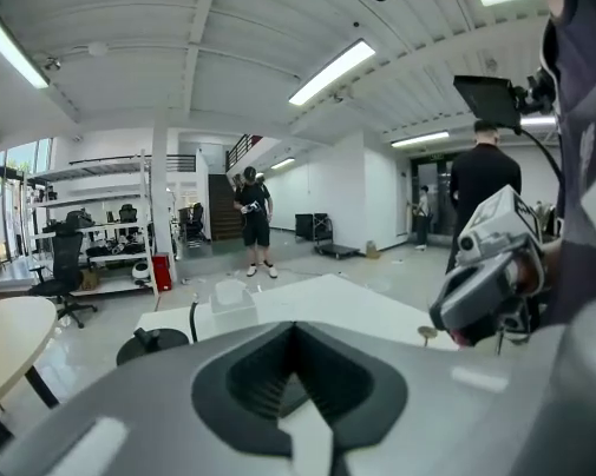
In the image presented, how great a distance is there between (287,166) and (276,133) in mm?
2332

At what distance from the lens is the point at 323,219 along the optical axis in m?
4.384

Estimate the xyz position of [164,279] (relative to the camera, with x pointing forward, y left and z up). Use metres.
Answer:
(2.121, 1.883, -0.610)

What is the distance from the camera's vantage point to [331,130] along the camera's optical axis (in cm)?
345.2

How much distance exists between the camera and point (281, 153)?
5.121m

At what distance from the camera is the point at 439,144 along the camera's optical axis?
11.399 feet

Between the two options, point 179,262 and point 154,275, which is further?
point 179,262

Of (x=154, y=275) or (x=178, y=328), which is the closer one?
(x=178, y=328)

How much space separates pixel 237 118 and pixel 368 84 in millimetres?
2228

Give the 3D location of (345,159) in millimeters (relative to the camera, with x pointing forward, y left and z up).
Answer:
(3754, -1076, 1764)

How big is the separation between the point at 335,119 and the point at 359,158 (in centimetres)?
94.5

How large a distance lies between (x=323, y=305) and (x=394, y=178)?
4.577 metres

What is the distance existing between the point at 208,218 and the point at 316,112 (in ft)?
11.596

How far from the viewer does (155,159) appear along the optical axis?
2.136 meters

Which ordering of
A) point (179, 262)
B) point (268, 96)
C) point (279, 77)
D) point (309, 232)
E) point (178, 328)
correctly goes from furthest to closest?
point (309, 232) → point (179, 262) → point (268, 96) → point (279, 77) → point (178, 328)

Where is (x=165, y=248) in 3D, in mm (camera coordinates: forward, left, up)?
(2409, 2090, -171)

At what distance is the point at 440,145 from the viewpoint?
3466 millimetres

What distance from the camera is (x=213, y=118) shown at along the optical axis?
8.198 feet

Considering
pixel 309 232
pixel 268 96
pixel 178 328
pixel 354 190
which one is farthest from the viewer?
pixel 309 232

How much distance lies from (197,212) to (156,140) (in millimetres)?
2652

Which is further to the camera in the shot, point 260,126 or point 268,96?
point 260,126

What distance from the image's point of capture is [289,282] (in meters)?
2.589

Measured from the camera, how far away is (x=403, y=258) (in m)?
3.524
